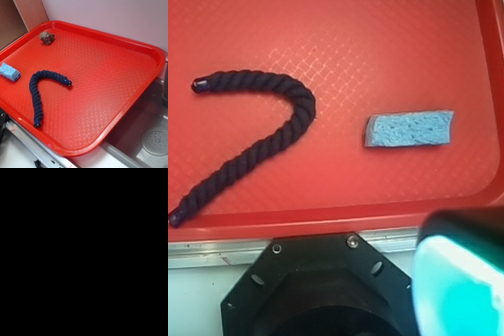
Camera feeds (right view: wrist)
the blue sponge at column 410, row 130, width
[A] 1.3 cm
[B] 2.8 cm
B

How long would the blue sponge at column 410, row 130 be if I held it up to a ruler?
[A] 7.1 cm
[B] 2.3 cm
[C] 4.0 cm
A

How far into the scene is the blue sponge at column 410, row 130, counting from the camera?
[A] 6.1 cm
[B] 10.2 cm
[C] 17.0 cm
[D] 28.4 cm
D

